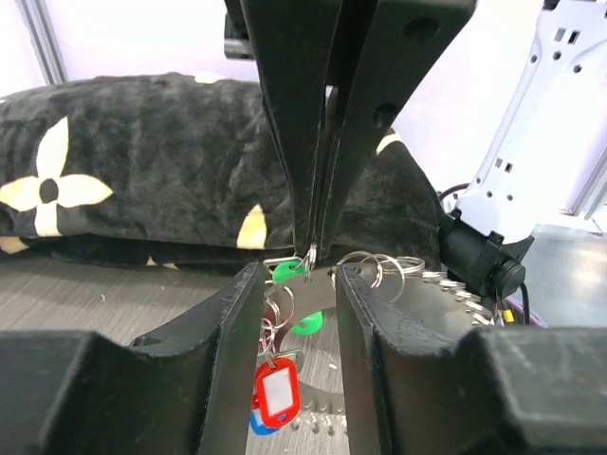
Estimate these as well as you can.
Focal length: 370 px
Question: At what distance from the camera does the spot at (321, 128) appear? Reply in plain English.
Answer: That's 12.3 cm.

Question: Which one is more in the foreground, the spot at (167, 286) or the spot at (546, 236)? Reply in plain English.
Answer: the spot at (167, 286)

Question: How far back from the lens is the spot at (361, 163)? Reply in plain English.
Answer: Roughly 13.3 cm.

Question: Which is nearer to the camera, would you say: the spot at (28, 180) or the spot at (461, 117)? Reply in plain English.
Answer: It's the spot at (28, 180).

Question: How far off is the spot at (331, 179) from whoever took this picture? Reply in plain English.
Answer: 13.8 cm.

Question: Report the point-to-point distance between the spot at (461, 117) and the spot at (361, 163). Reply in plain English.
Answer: About 58.1 cm.

